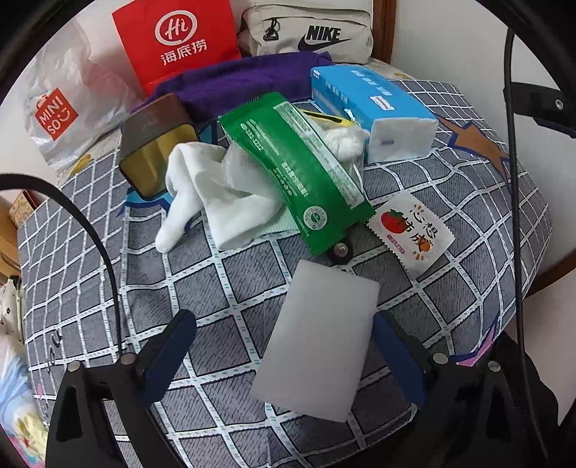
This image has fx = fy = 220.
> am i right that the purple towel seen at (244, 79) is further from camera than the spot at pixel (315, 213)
yes
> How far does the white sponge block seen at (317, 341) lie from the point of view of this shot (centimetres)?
About 10.3 centimetres.
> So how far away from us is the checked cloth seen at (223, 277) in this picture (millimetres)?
151 millimetres from the camera.
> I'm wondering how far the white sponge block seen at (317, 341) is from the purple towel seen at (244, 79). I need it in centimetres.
roughly 43.2 centimetres
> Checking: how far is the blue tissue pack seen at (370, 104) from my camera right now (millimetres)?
159 millimetres from the camera.
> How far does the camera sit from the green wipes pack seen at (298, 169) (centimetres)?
Close to 14.5 centimetres.
